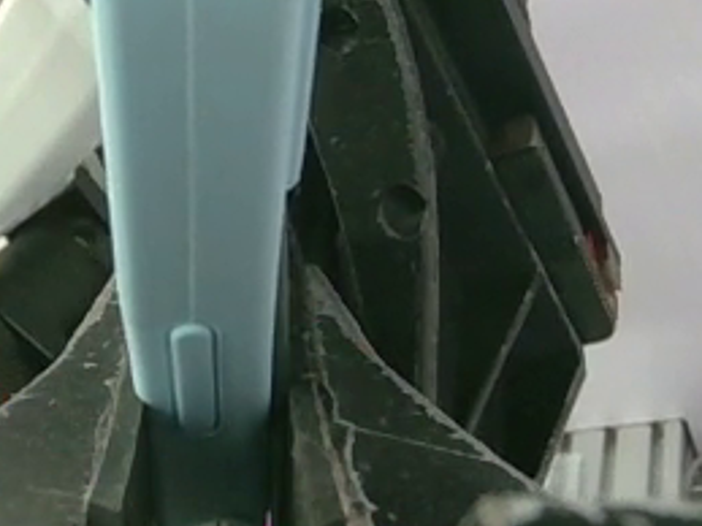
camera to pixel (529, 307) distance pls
23.3 cm
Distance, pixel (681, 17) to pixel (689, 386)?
24.6 cm
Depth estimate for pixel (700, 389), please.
76.7 cm
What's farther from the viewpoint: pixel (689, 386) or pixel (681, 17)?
pixel (689, 386)
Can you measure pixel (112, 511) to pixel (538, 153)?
15.3 cm
